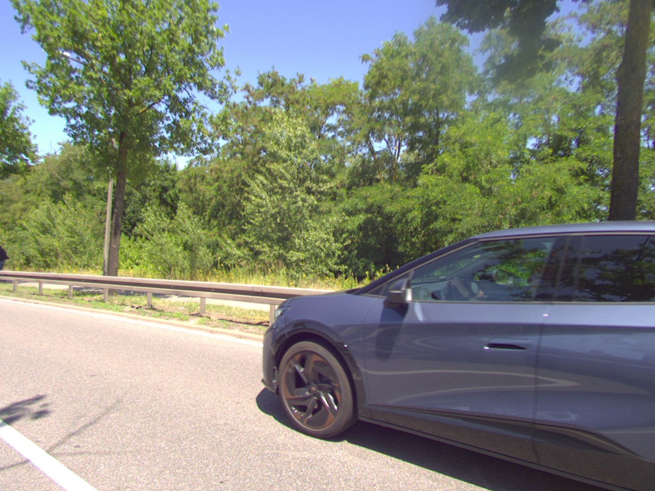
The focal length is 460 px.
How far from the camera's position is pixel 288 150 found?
746 inches

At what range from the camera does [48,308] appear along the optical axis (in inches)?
439

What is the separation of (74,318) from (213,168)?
62.7 ft

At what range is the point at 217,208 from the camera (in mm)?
29622

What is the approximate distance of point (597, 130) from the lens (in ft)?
56.6

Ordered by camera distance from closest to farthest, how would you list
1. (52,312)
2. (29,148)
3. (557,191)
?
1. (52,312)
2. (557,191)
3. (29,148)

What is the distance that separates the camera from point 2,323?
347 inches

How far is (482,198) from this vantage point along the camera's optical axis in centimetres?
1484

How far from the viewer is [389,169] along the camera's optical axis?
88.0ft

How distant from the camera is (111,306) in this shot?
10.7 meters

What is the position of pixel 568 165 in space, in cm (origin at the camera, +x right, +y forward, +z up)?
(739, 1470, 240)

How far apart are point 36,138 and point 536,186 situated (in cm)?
2206

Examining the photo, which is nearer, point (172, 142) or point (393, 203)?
point (172, 142)

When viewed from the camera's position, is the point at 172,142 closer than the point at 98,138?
No

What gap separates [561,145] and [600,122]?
133 centimetres

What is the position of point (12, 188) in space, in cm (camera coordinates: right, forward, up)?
(-3453, 4769, 607)

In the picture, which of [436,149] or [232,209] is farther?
[232,209]

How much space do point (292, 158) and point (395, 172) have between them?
770 cm

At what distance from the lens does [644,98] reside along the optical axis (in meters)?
5.63

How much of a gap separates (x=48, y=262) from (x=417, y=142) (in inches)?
1006

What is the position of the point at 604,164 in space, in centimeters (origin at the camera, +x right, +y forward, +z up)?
(902, 1572, 257)

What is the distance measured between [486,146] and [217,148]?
9.99 meters

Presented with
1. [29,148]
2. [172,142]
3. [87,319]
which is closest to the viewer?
[87,319]
